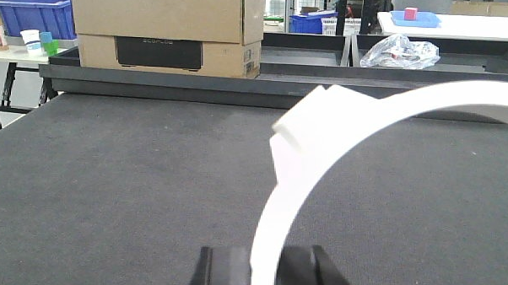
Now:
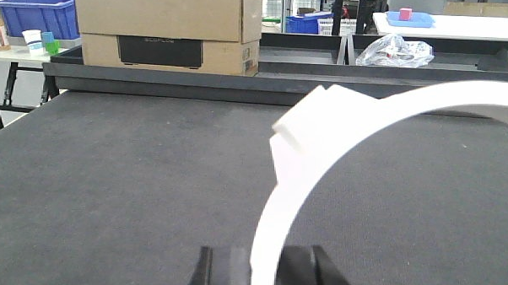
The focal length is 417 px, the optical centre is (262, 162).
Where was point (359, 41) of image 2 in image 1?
[363, 41]
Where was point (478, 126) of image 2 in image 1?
[488, 132]
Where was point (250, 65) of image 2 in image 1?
[251, 67]
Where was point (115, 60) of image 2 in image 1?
[112, 61]
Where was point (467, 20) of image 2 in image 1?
[473, 20]
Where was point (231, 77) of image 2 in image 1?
[232, 79]
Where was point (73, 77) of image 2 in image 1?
[70, 79]
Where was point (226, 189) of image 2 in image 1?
[225, 198]
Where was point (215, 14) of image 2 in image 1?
[215, 15]
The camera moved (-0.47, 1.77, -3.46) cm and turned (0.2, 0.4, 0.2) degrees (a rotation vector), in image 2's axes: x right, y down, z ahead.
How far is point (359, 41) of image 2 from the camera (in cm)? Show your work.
In image 1: (363, 41)
Lens distortion: small
Corrected for the turn = (363, 41) rotated by (-0.2, -0.4, -0.2) degrees = (359, 42)
Disparity in y = 42 − 41 = 1 px, too small to triangulate
Depth by eye ≈ 201.0 cm
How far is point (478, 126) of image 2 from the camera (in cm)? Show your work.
In image 1: (488, 132)
Lens distortion: small
Corrected for the turn = (488, 132) rotated by (-0.2, -0.4, -0.2) degrees = (484, 133)
Disparity in y = 133 − 126 = 7 px, too small to triangulate
Depth by eye ≈ 102.8 cm
